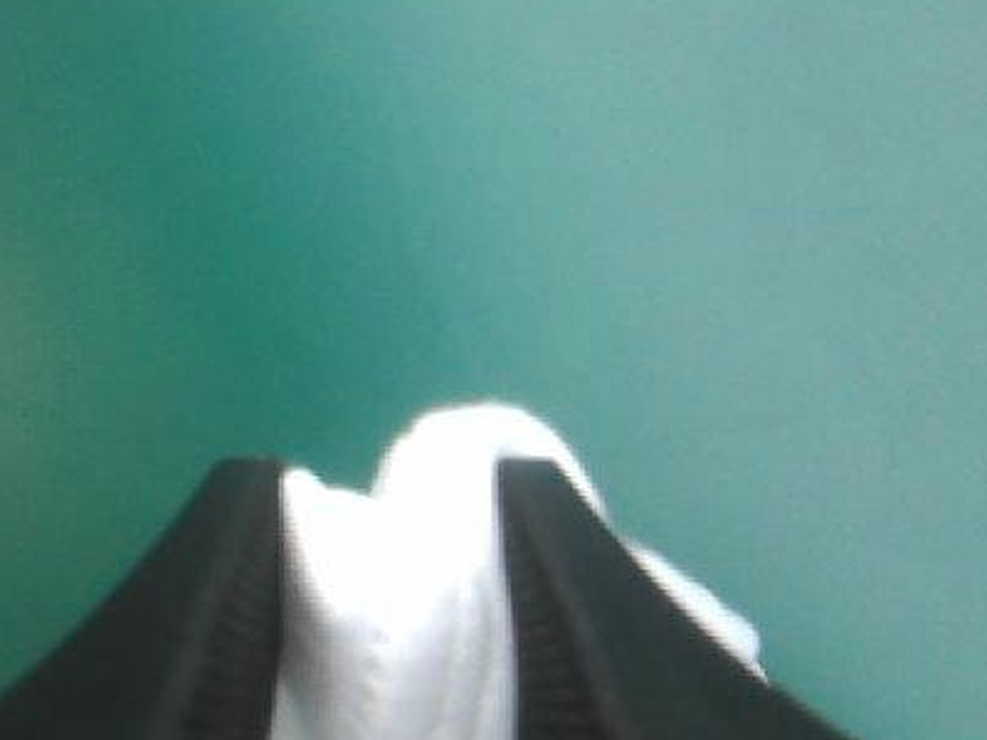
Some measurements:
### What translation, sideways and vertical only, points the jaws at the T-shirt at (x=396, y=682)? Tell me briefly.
Translate 0.00 m left and 0.01 m down.

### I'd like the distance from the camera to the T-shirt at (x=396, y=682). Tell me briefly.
Its depth is about 0.12 m.

